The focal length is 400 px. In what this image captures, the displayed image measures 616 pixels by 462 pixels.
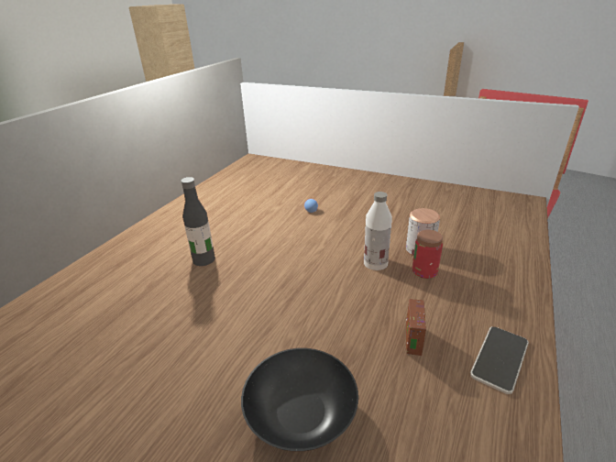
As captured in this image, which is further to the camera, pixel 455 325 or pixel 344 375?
pixel 455 325

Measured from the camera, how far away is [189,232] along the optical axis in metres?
0.989

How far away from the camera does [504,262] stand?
3.320 feet

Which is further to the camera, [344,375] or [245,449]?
[344,375]

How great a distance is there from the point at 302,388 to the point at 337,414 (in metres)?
0.082

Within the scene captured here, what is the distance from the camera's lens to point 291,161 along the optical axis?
1.637 meters

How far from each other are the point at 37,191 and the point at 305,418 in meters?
0.808

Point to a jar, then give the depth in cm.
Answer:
[427,254], 92.5 cm

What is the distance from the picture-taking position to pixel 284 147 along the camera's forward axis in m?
1.641

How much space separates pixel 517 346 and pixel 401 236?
1.443ft

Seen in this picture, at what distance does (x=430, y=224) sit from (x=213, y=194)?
2.507 feet

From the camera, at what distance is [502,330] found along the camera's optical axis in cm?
80.7

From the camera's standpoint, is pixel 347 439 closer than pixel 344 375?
Yes

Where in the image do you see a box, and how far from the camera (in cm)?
(415, 327), 73.5 cm

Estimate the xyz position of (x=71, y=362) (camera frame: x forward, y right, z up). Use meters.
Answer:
(0.781, -0.463, -0.257)

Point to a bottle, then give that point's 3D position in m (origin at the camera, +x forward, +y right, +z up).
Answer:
(378, 234), at (0.946, 0.166, -0.007)

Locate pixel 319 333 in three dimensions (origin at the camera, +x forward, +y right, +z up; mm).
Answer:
(827, 23, -211)

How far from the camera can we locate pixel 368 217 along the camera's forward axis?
0.947m

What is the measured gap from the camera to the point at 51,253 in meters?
1.011

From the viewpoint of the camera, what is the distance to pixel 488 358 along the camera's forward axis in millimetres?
747
